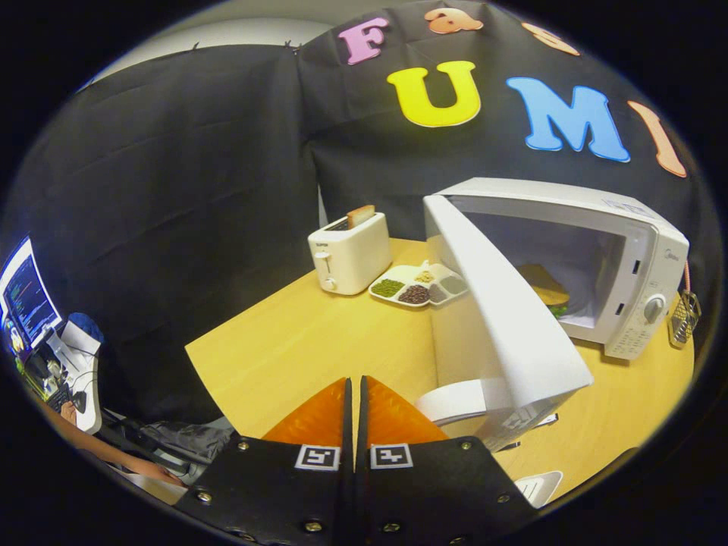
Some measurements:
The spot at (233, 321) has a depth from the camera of 56 centimetres.
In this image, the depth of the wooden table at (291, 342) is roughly 44 centimetres.
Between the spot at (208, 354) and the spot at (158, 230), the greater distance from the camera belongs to the spot at (158, 230).
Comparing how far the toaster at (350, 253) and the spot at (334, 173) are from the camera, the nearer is the toaster at (350, 253).
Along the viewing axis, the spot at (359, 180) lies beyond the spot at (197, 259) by 19 centimetres.
